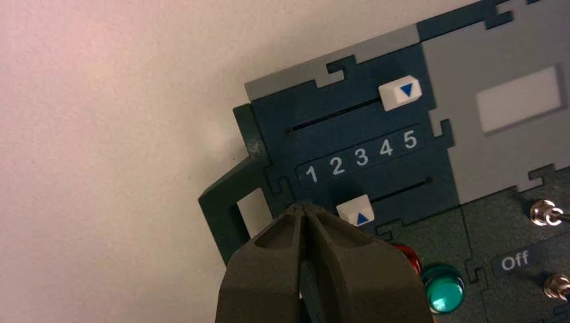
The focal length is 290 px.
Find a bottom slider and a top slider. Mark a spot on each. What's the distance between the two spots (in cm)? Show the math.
Bottom slider: pixel (355, 212), depth ~ 15.5 cm
Top slider: pixel (399, 91), depth ~ 14.5 cm
Gap in the image plane ~ 6.5 cm
Depth gap = 15.5 - 14.5 = 1.0 cm
Distance = sqrt(gap in the image plane**2 + depth gap**2) = sqrt(6.5**2 + 1.0**2) = 6.6 cm
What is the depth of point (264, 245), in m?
0.094
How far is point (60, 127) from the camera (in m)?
0.239
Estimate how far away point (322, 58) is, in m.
0.155
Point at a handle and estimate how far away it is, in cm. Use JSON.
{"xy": [231, 202], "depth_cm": 16.6}
